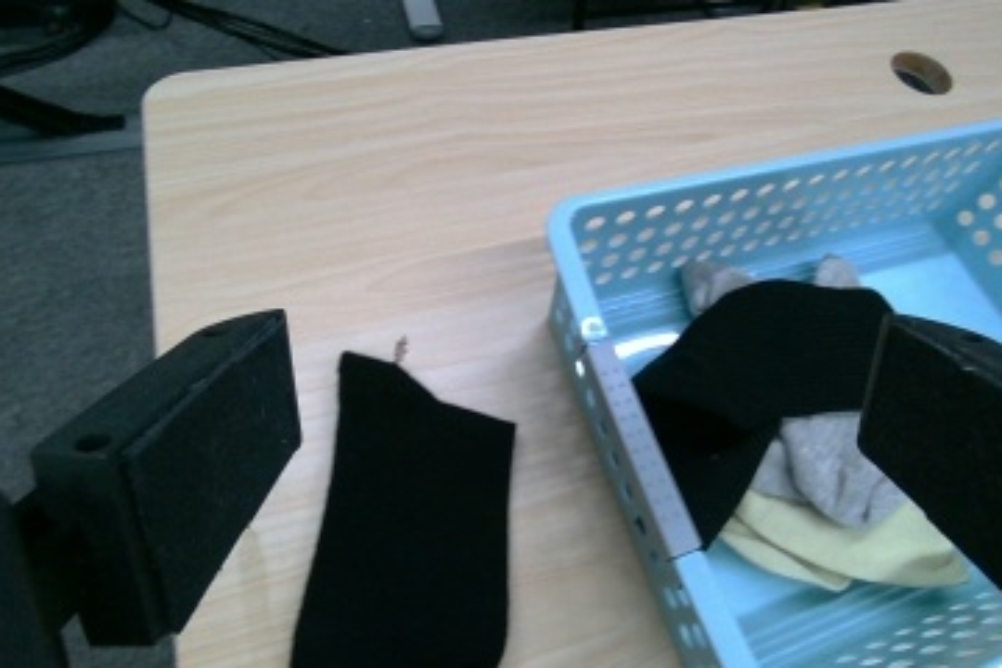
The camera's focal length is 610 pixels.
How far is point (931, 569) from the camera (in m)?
0.267
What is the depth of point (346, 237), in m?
0.333
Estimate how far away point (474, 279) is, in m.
0.331
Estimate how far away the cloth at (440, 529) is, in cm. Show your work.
Real size ~ 8.0 cm
Edges: (327, 511), (506, 540)
Apparent size = sqrt((506 - 327)**2 + (540 - 511)**2) = 181 px
Depth = focal length * real size / apparent size = 610 * 8.0 / 181 = 27.0 cm
